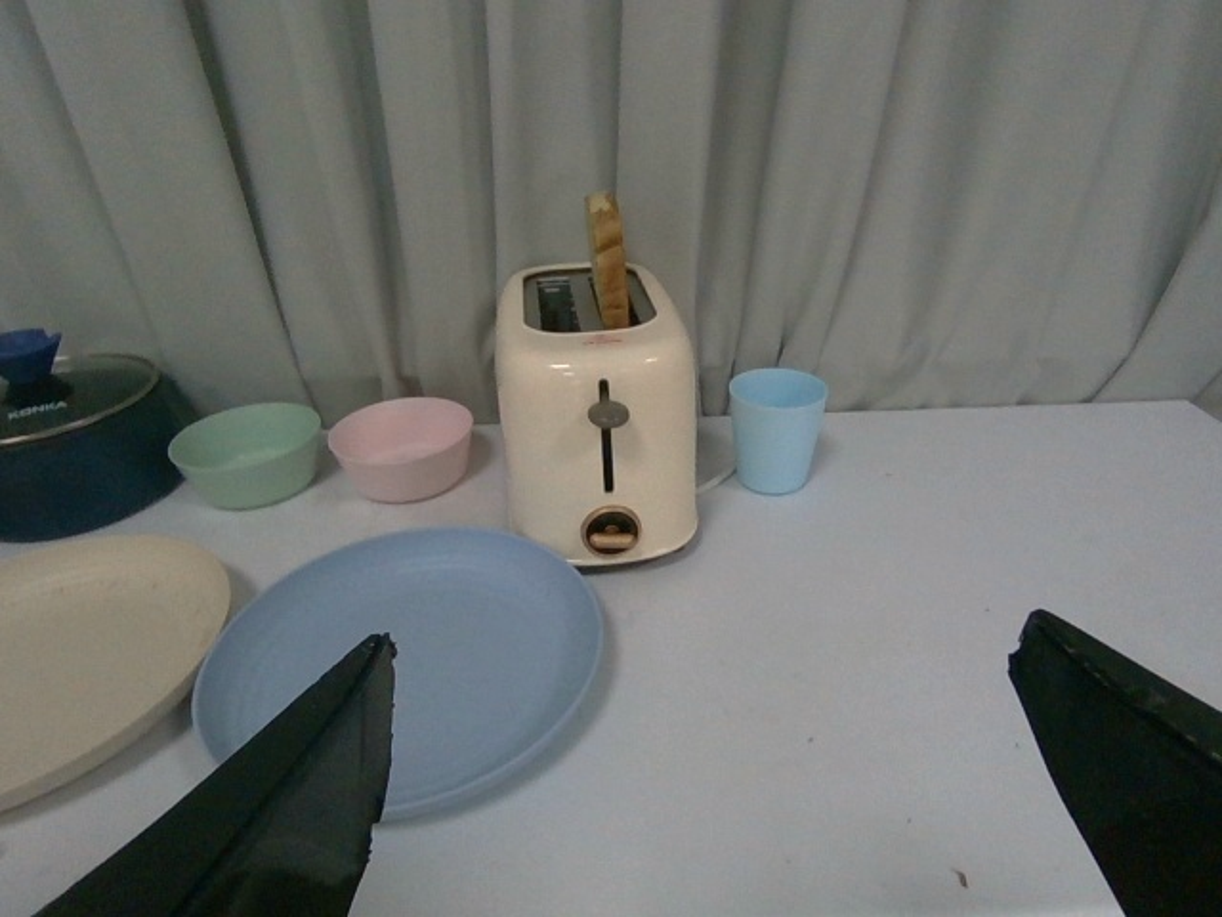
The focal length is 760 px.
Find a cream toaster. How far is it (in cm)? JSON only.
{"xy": [596, 400], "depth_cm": 46.4}
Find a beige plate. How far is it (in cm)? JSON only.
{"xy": [111, 619], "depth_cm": 49.7}
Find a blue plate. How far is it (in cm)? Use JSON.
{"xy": [493, 625], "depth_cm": 48.9}
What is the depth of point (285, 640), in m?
0.471
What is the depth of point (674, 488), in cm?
50.7
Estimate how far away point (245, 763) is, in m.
0.075
